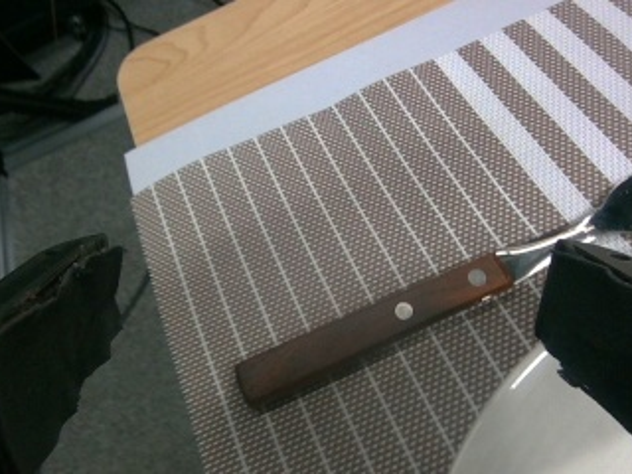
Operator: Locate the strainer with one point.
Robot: Not in frame.
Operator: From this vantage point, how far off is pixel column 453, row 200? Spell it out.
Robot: Seventeen centimetres.
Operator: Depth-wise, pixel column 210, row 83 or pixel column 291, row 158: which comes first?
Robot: Pixel column 291, row 158.
